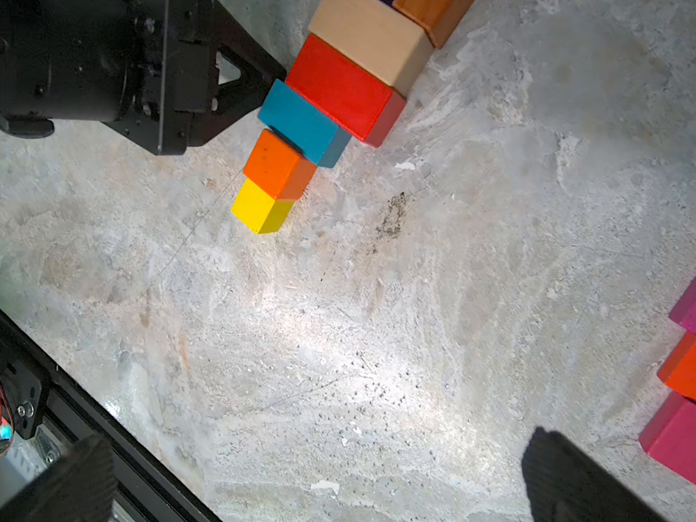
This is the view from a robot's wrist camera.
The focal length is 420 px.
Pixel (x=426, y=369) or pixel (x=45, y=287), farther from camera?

Pixel (x=45, y=287)

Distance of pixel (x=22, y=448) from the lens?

~38.5 cm

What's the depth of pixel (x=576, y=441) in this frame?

~23.0 cm

